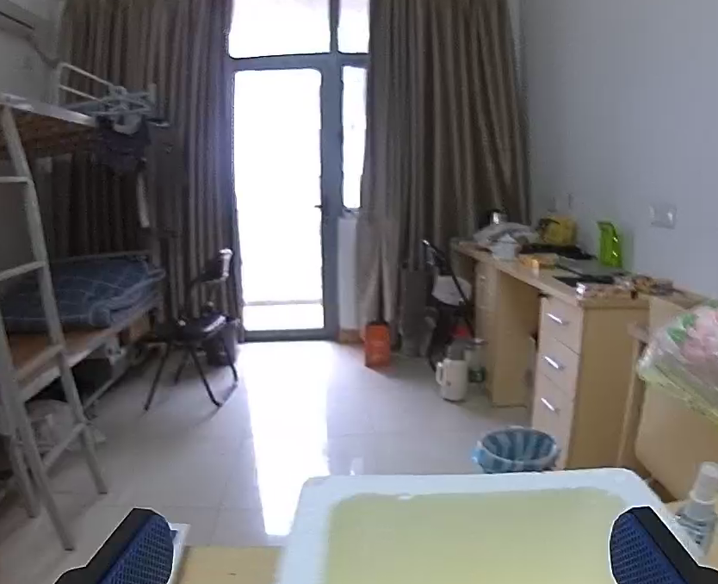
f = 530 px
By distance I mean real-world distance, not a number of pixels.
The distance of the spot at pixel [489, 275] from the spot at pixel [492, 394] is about 0.6 meters.
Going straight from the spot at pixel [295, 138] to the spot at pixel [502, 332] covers 2.0 meters.
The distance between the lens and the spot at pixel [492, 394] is 2.5 meters.
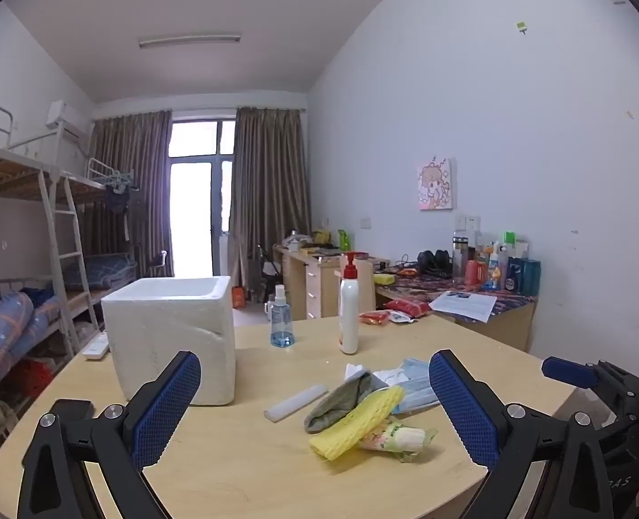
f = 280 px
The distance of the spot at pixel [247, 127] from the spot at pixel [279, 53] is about 1.2 meters.
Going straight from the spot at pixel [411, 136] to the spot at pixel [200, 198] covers 3.0 meters.
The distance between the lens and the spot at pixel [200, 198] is 3.6 meters.
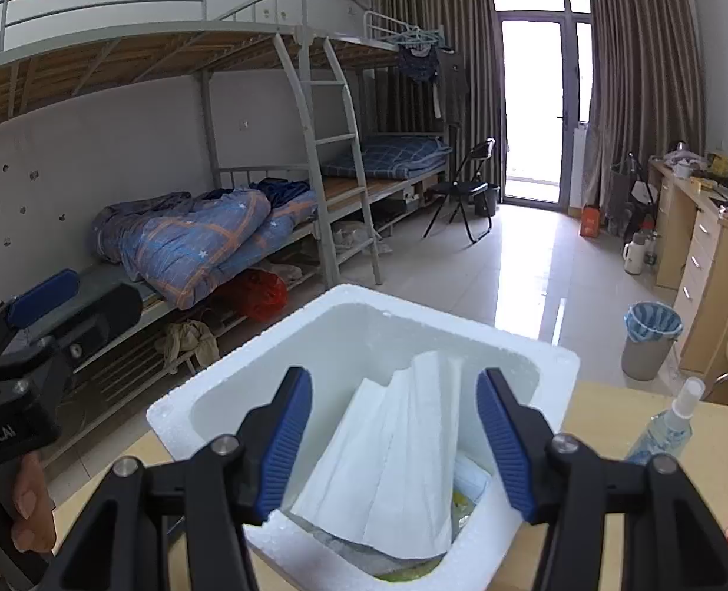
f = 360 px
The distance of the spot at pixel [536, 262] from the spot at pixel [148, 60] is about 2.6 meters.
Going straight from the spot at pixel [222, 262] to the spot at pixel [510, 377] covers 1.3 meters.
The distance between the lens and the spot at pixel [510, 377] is 0.2 meters.
